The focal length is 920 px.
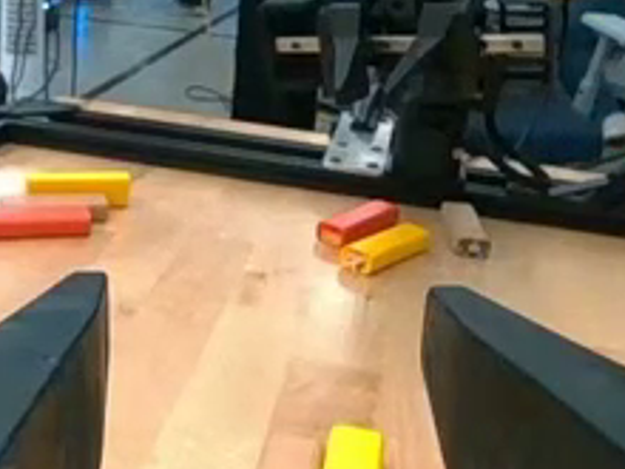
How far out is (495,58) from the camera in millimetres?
575

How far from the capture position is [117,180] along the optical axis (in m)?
0.666

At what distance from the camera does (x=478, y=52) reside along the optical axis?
0.574 m

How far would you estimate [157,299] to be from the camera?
21.53 inches

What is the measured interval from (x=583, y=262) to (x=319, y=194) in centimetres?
20.6

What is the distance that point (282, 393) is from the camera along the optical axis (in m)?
0.466

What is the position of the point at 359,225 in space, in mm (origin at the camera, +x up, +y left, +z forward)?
(7, -31, 661)

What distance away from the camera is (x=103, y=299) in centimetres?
10.3

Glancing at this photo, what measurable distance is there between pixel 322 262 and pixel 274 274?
0.143 ft

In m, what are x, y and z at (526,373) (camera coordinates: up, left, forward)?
(-0.012, -0.018, 0.084)

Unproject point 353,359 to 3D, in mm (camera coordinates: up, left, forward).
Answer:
(-67, -20, 509)

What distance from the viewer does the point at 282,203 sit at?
730 millimetres

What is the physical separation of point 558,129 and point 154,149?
1.682 meters

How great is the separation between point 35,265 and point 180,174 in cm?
21.5

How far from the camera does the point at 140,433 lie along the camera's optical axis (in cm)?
41.6

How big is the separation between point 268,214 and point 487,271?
164 mm

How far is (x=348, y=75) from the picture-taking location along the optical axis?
55.2 cm

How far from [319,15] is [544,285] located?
0.236 metres
